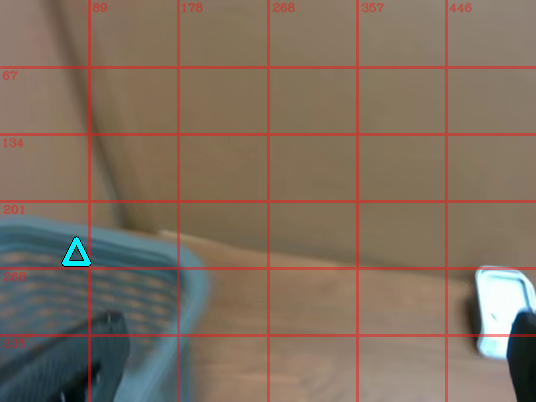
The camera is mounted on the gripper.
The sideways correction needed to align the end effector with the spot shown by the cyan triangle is 257 mm to the left.
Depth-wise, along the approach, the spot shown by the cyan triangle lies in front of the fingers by 258 mm.
